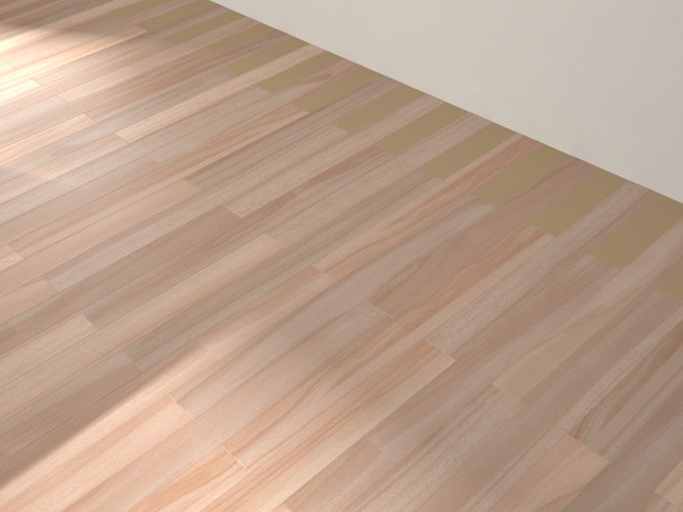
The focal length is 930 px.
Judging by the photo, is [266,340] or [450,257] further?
[450,257]

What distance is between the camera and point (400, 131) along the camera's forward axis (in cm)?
245

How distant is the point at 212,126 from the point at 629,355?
1327mm

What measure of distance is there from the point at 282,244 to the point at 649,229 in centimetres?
82

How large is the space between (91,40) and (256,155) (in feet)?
3.31

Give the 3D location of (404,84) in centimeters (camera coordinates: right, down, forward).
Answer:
(18, -49, 266)

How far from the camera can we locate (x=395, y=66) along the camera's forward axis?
2.65 m

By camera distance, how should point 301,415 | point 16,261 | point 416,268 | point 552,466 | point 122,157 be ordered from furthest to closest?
point 122,157, point 16,261, point 416,268, point 301,415, point 552,466

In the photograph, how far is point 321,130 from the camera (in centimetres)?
250

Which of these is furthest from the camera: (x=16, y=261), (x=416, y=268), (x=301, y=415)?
(x=16, y=261)

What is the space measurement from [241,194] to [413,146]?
453 millimetres

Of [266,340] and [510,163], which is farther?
[510,163]

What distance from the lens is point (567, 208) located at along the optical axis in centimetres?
212

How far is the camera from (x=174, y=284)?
2.07 meters

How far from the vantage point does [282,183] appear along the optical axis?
232 centimetres

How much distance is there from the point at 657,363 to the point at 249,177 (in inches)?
43.2

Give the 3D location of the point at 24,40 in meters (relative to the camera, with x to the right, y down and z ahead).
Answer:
(-1.06, -0.72, 3.15)

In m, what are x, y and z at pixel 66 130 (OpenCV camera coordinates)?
(-0.76, -0.35, 2.64)

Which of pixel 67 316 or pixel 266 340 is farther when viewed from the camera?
pixel 67 316

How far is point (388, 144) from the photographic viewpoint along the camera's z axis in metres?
2.41

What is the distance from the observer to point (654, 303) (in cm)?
185

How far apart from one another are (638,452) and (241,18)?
6.86 ft

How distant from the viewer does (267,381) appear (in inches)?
71.4
